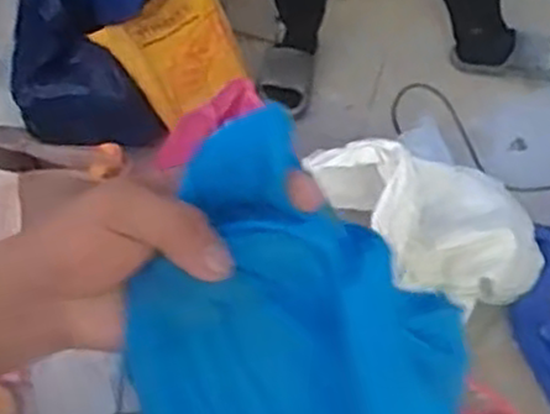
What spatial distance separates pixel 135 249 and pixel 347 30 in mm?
1573

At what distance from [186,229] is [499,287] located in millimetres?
1099

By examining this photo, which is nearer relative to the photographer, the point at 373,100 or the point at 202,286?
the point at 202,286

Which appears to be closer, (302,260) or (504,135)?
(302,260)

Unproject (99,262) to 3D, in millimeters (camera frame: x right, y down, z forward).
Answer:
(-76, 24, 365)

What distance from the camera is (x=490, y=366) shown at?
1.519m

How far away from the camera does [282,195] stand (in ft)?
1.278

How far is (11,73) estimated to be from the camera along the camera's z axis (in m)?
1.636

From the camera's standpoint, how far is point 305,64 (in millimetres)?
1778

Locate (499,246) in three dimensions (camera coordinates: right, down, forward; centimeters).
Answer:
(36.7, 6.5, 132.3)

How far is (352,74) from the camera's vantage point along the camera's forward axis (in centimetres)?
180.2

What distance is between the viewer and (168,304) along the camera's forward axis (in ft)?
1.239

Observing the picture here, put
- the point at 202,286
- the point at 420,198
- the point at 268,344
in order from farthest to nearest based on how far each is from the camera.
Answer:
the point at 420,198
the point at 268,344
the point at 202,286

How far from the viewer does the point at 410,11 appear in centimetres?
184.1

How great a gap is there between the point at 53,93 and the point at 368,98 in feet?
2.124

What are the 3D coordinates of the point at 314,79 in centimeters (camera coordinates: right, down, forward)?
(8.7, -27.8, 179.0)

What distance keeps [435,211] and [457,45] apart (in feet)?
1.722

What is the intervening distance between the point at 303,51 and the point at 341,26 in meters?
0.143

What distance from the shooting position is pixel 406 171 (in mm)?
1263

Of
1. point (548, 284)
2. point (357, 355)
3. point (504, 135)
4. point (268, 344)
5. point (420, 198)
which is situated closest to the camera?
point (268, 344)

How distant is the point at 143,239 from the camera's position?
0.358 metres

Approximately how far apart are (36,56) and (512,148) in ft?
3.177
